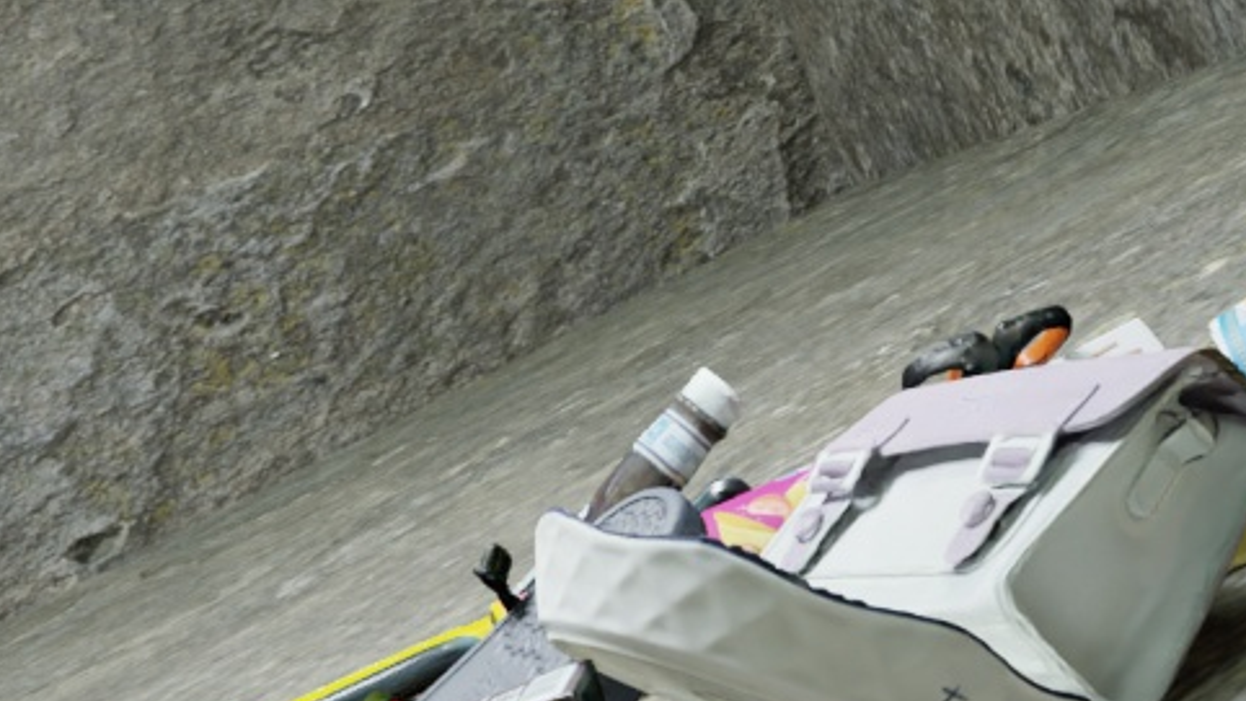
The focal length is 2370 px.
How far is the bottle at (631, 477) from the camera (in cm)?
138.9
